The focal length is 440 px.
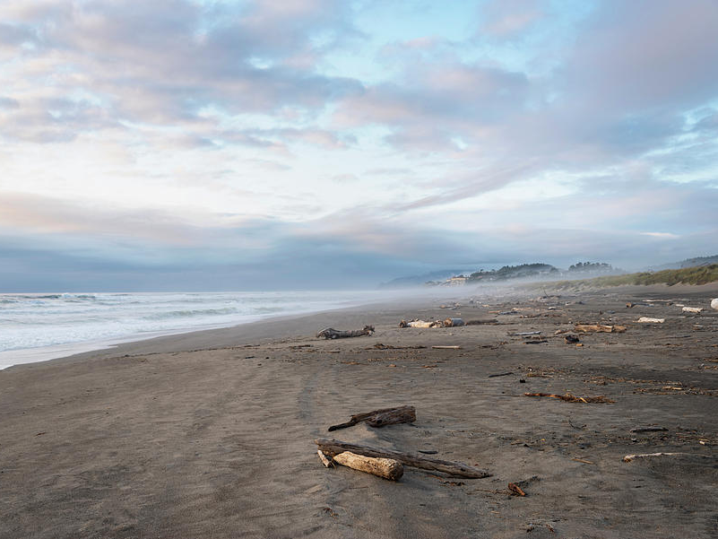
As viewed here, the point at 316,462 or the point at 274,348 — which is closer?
the point at 316,462

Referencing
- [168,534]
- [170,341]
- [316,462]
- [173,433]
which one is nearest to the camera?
[168,534]

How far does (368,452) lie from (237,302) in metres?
57.9

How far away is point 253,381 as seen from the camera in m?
9.13

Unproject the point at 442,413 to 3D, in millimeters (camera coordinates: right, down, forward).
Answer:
(1169, 2038, 6288)

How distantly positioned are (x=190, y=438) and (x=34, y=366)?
426 inches

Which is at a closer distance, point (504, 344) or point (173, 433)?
point (173, 433)

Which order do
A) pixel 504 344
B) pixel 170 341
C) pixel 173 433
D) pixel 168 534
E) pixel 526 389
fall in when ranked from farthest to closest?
1. pixel 170 341
2. pixel 504 344
3. pixel 526 389
4. pixel 173 433
5. pixel 168 534

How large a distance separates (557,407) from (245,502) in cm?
465

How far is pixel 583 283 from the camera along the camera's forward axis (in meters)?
65.0

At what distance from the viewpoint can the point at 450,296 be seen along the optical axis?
56.8 m

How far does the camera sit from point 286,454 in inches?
185

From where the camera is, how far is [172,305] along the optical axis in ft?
166

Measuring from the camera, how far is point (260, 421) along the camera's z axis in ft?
20.3

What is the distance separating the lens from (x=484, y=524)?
123 inches

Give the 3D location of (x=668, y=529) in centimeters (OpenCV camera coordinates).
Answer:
(208, 175, 305)

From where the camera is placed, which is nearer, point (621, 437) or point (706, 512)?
point (706, 512)

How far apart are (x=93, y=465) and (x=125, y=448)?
1.71 ft

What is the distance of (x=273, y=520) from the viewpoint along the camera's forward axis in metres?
3.24

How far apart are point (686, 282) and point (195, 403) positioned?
164 feet

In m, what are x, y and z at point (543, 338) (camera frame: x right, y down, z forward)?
(5.76, 2.17, 14.05)

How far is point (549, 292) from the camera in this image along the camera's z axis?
54.4m

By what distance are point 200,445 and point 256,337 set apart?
14974 millimetres
